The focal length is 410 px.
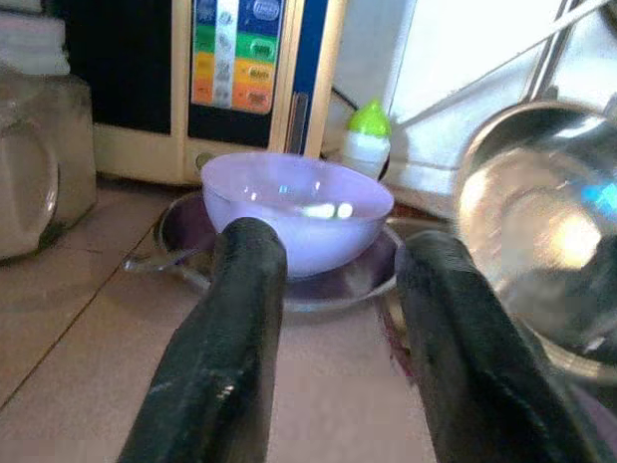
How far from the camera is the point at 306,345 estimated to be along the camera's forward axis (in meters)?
0.24

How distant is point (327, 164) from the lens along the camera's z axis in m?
0.35

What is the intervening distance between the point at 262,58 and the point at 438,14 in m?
0.27

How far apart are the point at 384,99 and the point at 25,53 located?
0.39 meters

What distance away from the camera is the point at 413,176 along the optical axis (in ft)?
1.82

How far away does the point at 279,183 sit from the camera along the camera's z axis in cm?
34.0

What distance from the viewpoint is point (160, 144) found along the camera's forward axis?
0.36 meters

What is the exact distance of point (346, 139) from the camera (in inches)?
16.89

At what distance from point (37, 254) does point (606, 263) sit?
384 mm

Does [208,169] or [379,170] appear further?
[379,170]

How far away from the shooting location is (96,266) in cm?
27.8

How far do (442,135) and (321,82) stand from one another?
0.25m

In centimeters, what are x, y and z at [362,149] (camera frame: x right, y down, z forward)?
(5.7, -8.7, 42.5)

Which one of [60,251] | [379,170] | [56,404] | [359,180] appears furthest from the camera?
[379,170]

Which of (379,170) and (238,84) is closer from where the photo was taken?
(238,84)

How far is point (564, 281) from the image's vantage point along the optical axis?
25.8cm

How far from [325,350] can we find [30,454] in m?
0.14

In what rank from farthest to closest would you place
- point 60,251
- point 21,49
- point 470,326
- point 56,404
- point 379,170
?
point 379,170 → point 60,251 → point 21,49 → point 56,404 → point 470,326

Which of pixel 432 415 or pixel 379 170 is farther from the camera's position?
pixel 379 170

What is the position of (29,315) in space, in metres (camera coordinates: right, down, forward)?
(-0.159, 0.048, 0.228)

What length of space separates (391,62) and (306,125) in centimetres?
20.6

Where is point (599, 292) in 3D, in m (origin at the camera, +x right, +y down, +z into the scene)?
(0.184, 0.038, 0.250)

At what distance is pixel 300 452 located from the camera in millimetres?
177
